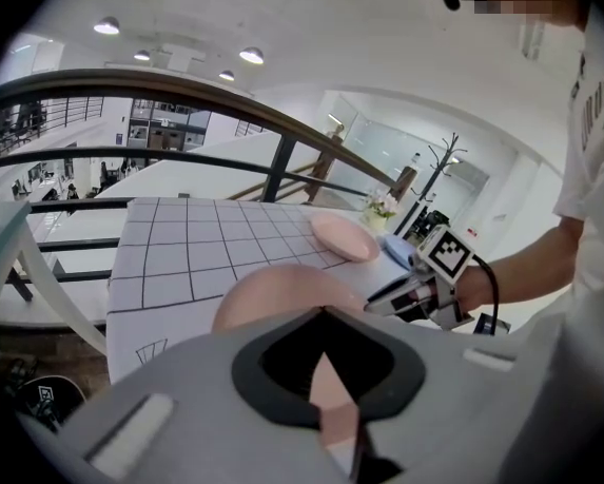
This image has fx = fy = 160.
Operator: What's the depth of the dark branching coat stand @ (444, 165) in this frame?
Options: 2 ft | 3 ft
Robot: 3 ft
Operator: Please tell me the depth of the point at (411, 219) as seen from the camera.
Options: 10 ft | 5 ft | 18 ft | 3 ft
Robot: 10 ft
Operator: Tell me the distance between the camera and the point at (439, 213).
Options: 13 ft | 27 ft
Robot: 13 ft
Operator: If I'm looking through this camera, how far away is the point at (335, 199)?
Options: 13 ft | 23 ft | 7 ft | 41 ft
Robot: 13 ft
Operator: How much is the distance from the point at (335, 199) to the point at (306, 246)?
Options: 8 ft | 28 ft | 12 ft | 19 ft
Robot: 12 ft
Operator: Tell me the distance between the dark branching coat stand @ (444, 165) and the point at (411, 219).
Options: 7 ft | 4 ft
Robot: 7 ft
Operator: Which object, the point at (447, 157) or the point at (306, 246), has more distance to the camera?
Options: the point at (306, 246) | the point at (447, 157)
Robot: the point at (447, 157)
